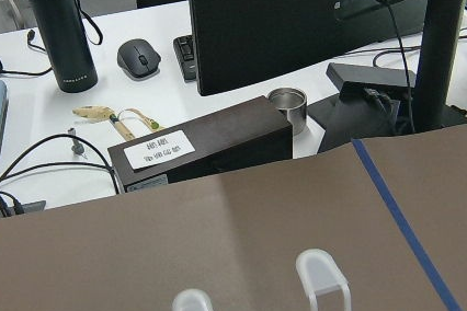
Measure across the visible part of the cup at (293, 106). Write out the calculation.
Real span ≈ 6.3 cm
Endpoints: (280, 87), (305, 123)
Span in pixels = √((305 - 280)² + (123 - 87)²) = 44 px
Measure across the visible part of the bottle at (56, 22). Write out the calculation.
Real span ≈ 6.9 cm
Endpoints: (38, 29), (79, 15)
Span in pixels = √((79 - 38)² + (29 - 15)²) = 43 px
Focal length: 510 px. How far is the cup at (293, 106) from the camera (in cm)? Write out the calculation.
Distance = focal length × real span / span in pixels = 510 × 6.3 / 44 = 73.0 cm
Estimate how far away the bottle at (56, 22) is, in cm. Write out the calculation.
Distance = focal length × real span / span in pixels = 510 × 6.9 / 43 = 81.8 cm
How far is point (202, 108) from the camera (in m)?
0.811
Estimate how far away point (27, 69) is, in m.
0.966
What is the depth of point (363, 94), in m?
0.712
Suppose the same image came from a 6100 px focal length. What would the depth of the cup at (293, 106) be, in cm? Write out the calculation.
Distance = focal length × real span / span in pixels = 6100 × 6.3 / 44 = 873.4 cm
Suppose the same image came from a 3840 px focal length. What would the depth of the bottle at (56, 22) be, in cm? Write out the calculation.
Distance = focal length × real span / span in pixels = 3840 × 6.9 / 43 = 616.2 cm
